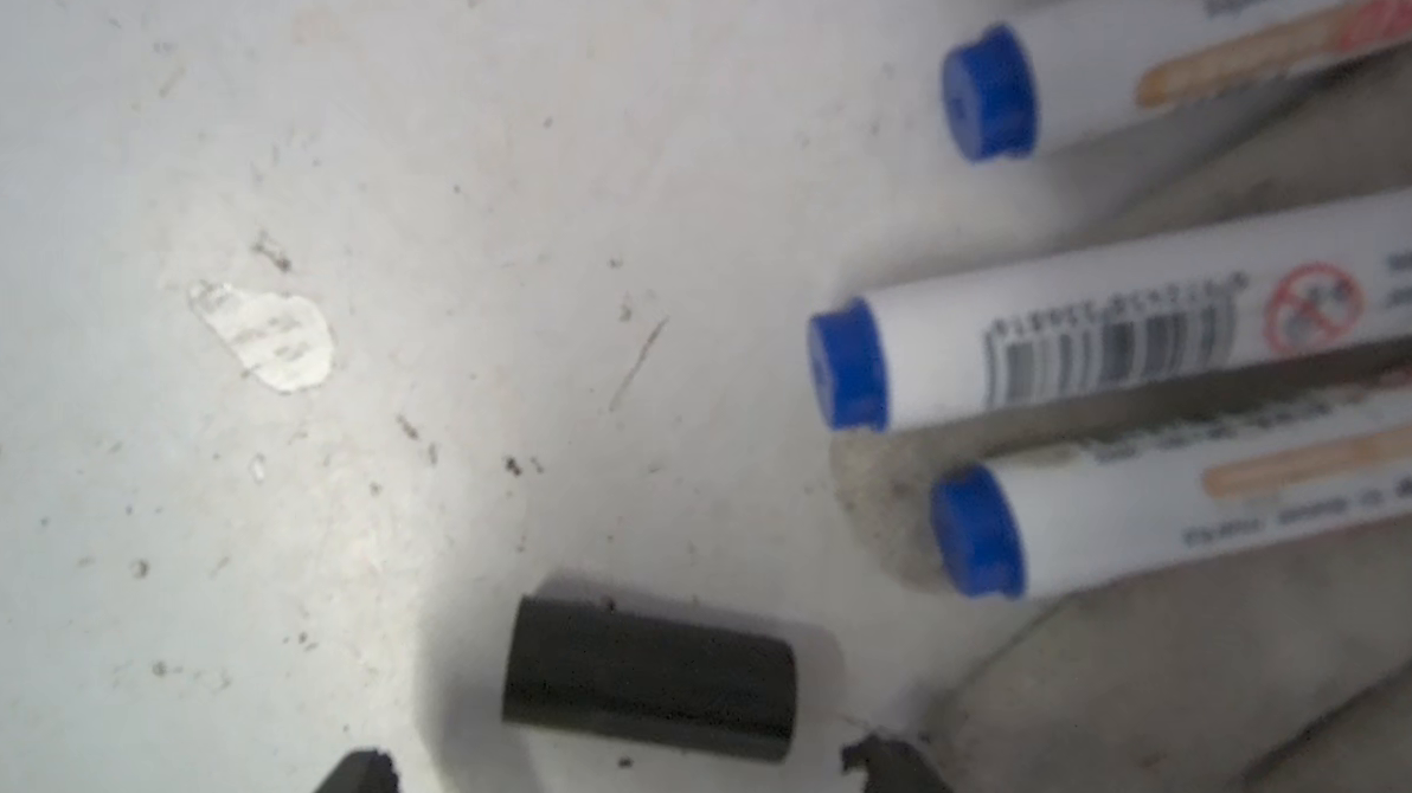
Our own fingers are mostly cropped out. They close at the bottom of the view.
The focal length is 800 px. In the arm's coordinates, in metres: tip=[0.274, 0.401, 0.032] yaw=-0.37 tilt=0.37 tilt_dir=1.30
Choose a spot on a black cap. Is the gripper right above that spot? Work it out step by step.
Black cap: at (605, 672)
Going straight down, the gripper lands at: (615, 730)
Error right in the picture ≈ -0.001 m
Error up in the picture ≈ 0.014 m
Picture right, in the arm's axes = (cos(yaw), sin(yaw)) = (cos(-0.37), sin(-0.37)) = (0.932, -0.362)
Picture up, in the arm's axes = (-sin(yaw), cos(yaw)) = (0.362, 0.932)
Move = error right * picture right + error up * picture up = -0.001 * (0.932, -0.362) + 0.014 * (0.362, 0.932) = (0.004, 0.013) m
New position = tip + move = (0.274, 0.401) + (0.004, 0.013) = (0.278, 0.414) m
Distance to move = sqrt(0.004^2 + 0.013^2) = 0.014 m
Lined up (within 0.02 m)? 0.014 < 0.02, so yes
